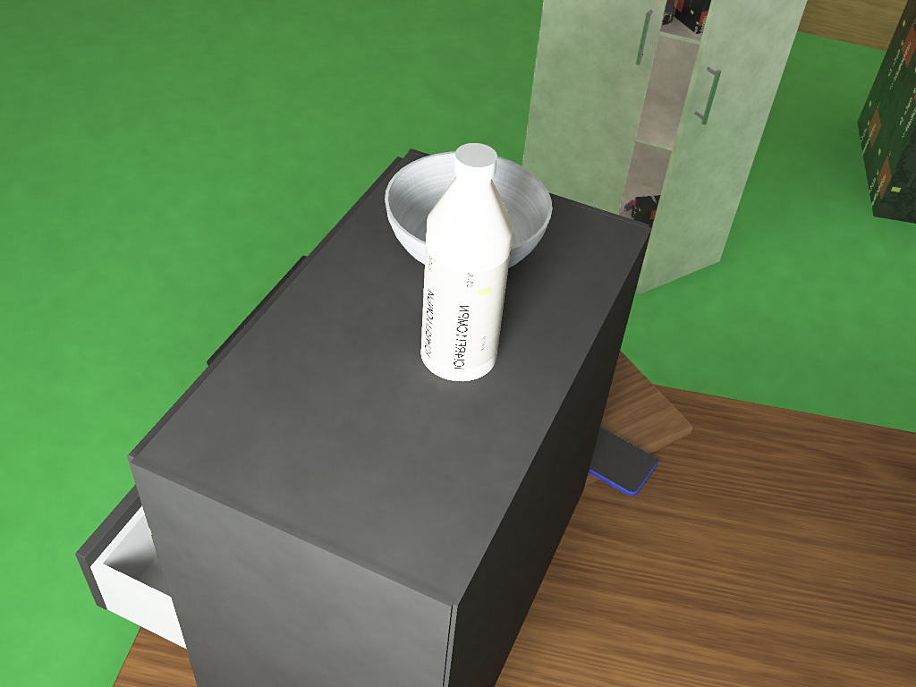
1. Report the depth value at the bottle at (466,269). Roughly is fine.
72cm
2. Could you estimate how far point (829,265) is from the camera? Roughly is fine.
265cm
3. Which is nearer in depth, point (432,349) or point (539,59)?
Point (432,349)
